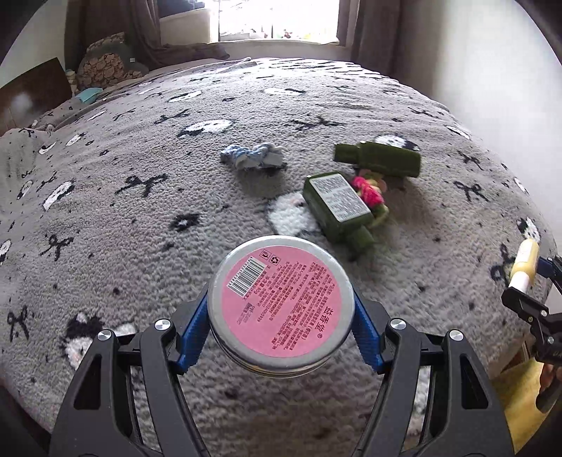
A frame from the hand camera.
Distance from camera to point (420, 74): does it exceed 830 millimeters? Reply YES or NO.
YES

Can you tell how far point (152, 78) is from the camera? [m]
0.780 meters

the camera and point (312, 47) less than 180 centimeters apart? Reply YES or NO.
YES

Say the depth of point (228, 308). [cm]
8.1 centimeters

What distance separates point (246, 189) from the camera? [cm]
21.9 centimeters

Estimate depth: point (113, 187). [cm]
23.1 centimeters

